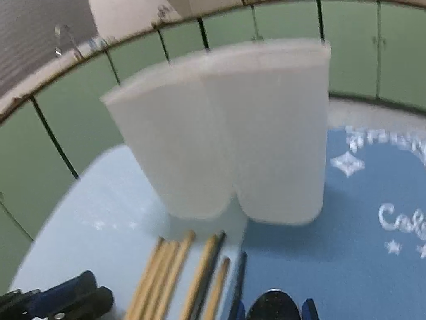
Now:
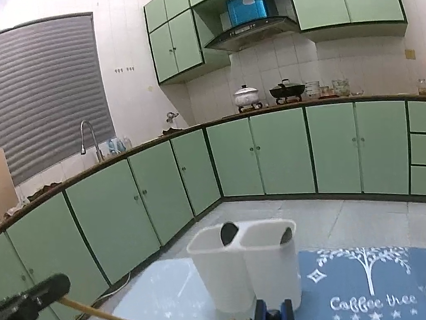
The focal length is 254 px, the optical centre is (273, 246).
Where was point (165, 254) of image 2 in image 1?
hidden
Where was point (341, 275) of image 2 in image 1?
[389, 170]
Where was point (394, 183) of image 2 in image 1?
[415, 94]
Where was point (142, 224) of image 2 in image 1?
hidden
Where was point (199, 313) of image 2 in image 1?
[139, 222]
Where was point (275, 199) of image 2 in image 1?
hidden
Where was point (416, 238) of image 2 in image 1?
out of view
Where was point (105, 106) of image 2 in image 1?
[87, 7]
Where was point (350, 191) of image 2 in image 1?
[364, 94]
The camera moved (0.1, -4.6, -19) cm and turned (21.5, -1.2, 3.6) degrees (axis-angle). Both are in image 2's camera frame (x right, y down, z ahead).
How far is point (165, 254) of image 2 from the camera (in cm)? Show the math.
In image 1: hidden, so can't triangulate
Estimated depth: about 173.1 cm
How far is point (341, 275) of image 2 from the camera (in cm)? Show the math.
In image 1: (389, 170)
Lens distortion: too large to triangulate
Estimated depth: about 42.4 cm
